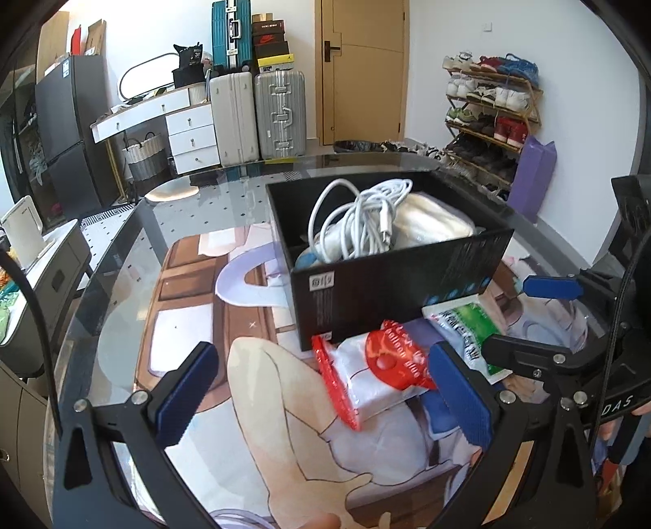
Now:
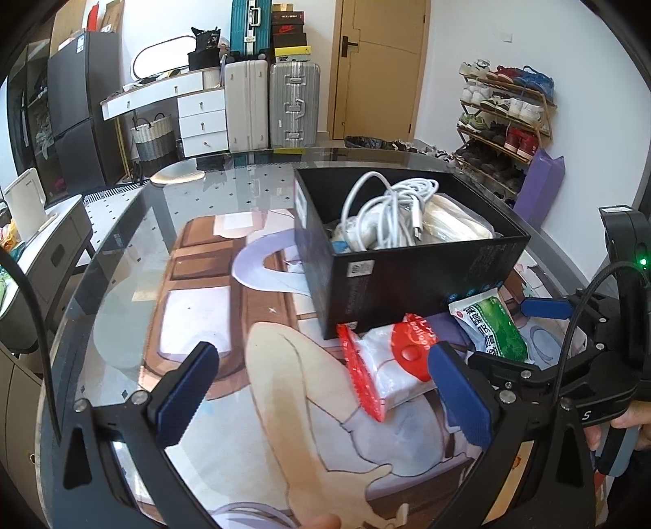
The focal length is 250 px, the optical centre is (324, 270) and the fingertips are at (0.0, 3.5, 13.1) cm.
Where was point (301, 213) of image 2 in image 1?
[272, 227]
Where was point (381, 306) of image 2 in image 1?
[356, 314]
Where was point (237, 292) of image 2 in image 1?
[220, 309]
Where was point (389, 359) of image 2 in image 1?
[362, 369]
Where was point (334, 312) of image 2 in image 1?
[305, 325]
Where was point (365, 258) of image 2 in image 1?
[325, 270]
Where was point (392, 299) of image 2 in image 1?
[367, 307]
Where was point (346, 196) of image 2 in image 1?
[313, 207]
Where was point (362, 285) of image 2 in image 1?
[328, 297]
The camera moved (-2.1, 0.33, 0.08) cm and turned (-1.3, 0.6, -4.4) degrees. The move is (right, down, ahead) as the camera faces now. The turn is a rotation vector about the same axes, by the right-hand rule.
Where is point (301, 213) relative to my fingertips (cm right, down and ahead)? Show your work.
In image 1: (272, 227)
Lens distortion: small
With the camera's turn undone = (272, 227) rotated by (1.3, -0.6, 4.4) degrees = (273, 217)
Shift in x = 273 − 301 = -28 px
Pixels from centre = 273 − 324 = -51 px
Depth = (focal length × move right − pixels from centre × move ahead) ÷ shift = (250 × (-2.1) − (-51) × 0.08) ÷ (-28) = (-525 − (-4.08)) ÷ (-28) = -520.92 ÷ (-28) = 18.6 cm
Right of the camera = (x − centre x) × depth ÷ focal length = (301 − 324) × 18.6 ÷ 250 = -1.7 cm
Down from the camera = (y − centre y) × depth ÷ focal length = (213 − 270) × 18.6 ÷ 250 = -4.2 cm
Offset = (right, down, depth) − fingertips = (-1.7, -4.2, 18.6) − (0.0, 3.5, 13.1) = (-1.7, -7.7, 5.5) cm
Between the fingers? no
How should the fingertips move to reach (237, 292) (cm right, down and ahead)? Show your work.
In image 1: (220, 309)
Lens distortion: too large to triangulate
Depth ≈ 18.9 cm
Right of the camera ≈ -6.9 cm
Down from the camera ≈ 1.7 cm
Offset = (right, down, depth) − fingertips = (-6.9, 1.7, 18.9) − (0.0, 3.5, 13.1) = (-6.9, -1.8, 5.8) cm
Between the fingers? no
